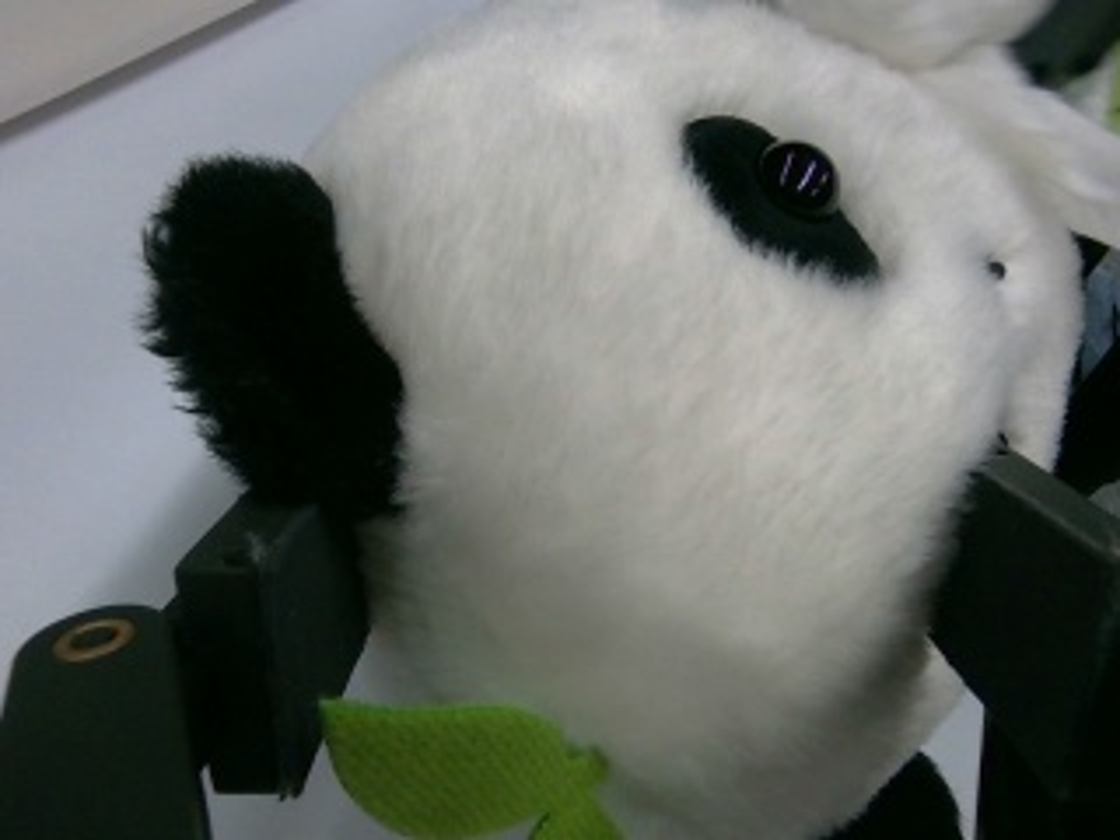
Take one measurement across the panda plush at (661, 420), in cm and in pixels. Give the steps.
Actual size ≈ 10.5 cm
Edges: (201, 420), (1058, 420)
Size in pixels = 1058 − 201 = 857 px
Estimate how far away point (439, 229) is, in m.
0.079
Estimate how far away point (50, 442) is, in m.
0.193
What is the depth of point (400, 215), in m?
0.079
